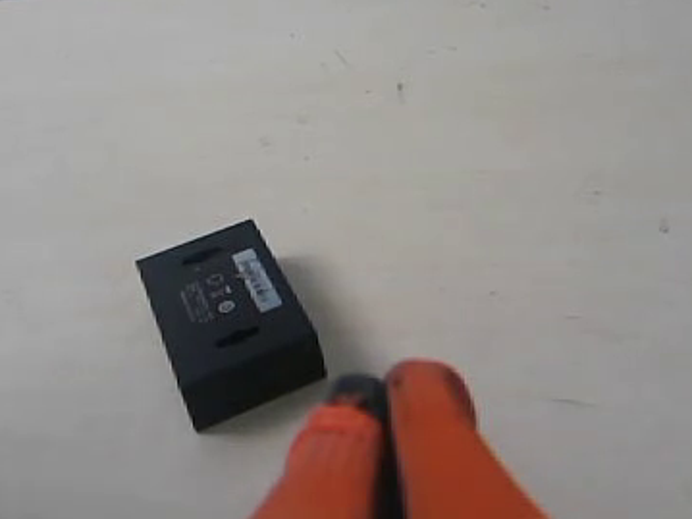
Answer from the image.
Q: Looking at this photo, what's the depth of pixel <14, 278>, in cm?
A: 45.3 centimeters
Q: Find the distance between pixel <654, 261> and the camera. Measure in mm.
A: 391 millimeters
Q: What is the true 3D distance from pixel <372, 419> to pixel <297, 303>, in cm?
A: 26.7 centimeters
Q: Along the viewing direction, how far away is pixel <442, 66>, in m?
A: 0.546 meters
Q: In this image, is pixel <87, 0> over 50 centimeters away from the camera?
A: Yes
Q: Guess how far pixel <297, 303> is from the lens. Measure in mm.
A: 370 millimeters
